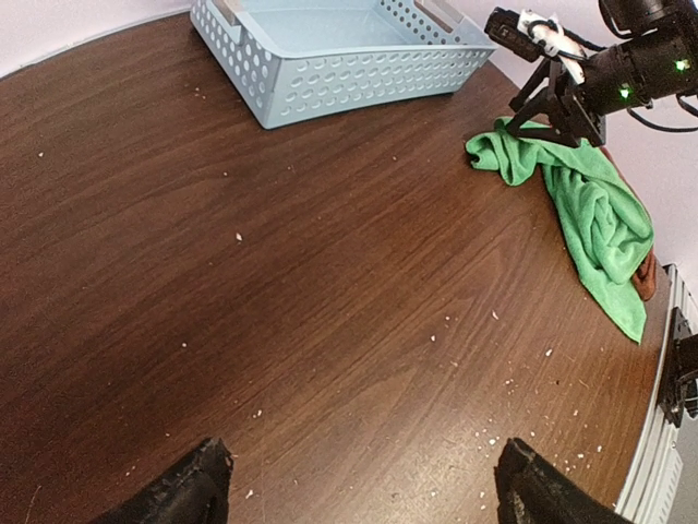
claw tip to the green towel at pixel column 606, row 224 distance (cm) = 38.8
